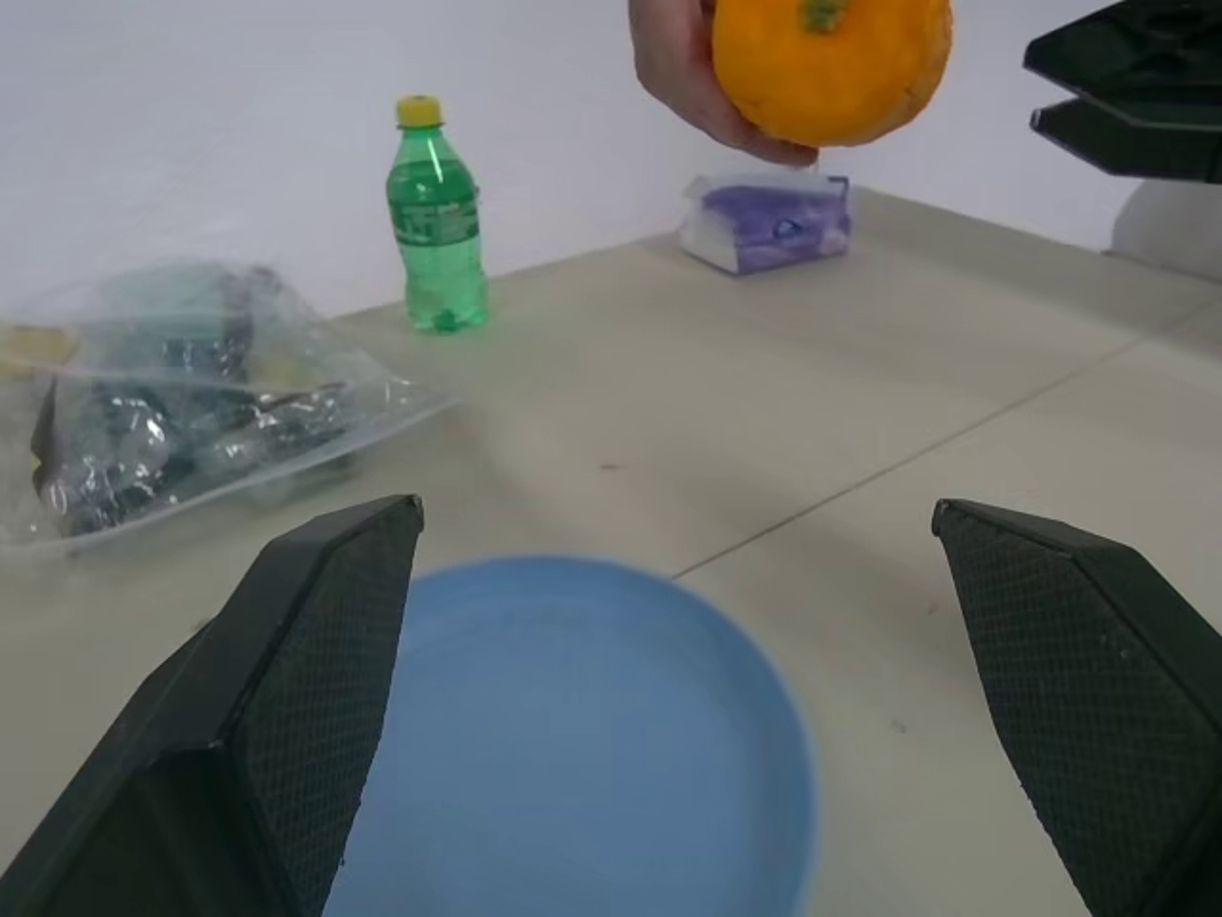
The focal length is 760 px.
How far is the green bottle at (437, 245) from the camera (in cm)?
53.5
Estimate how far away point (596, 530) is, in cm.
37.8
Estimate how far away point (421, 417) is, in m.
0.394
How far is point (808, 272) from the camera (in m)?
0.675
